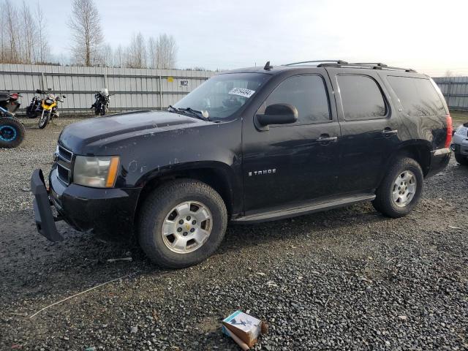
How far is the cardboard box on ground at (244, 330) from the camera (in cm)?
257.4
